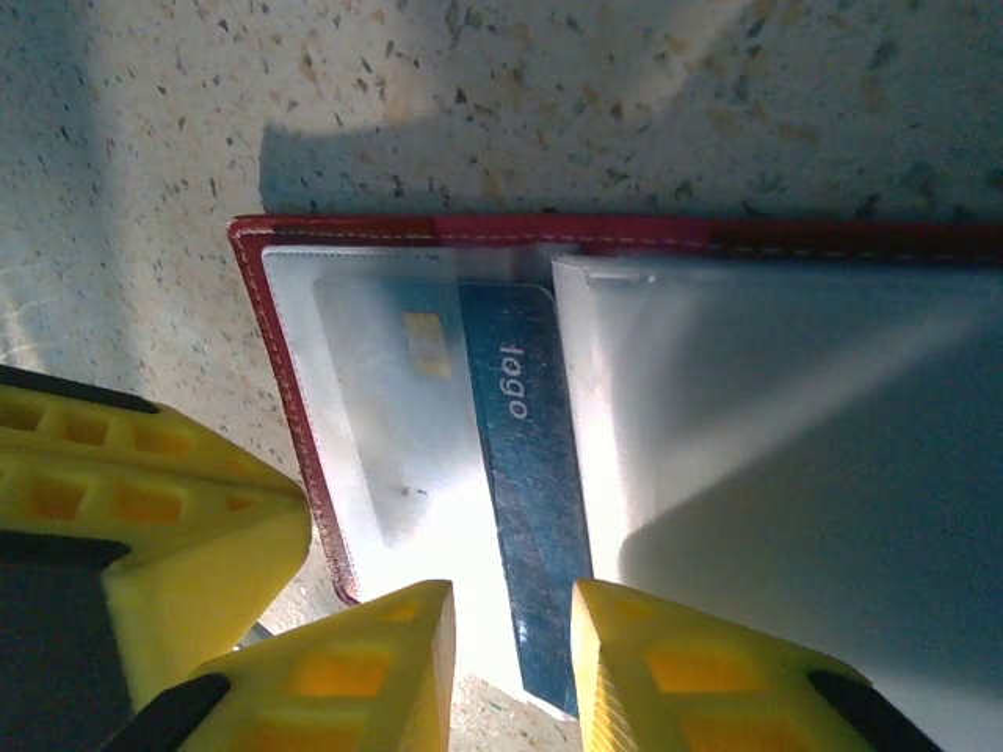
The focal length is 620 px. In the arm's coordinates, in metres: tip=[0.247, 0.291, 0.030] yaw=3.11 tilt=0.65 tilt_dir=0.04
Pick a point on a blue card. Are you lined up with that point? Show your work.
Blue card: at (533, 502)
Where the gripper would land if it went straight down: (571, 547)
Gap right in the image ≈ -0.007 m
Gap up in the image ≈ 0.006 m
Image right, in the arm's axes = (cos(yaw), sin(yaw)) = (cos(3.11), sin(3.11)) = (-1.000, 0.032)
Image up, in the arm's axes = (-sin(yaw), cos(yaw)) = (-0.032, -1.000)
Move = gap right × image right + gap up × image up = -0.007 × (-1.000, 0.032) + 0.006 × (-0.032, -1.000) = (0.007, -0.006) m
New position = tip + move = (0.247, 0.291) + (0.007, -0.006) = (0.254, 0.285) m
Length of the move = √(0.007² + (-0.006)²) = 0.009 m
Lined up (within 0.02 m)? 0.009 < 0.02, so yes
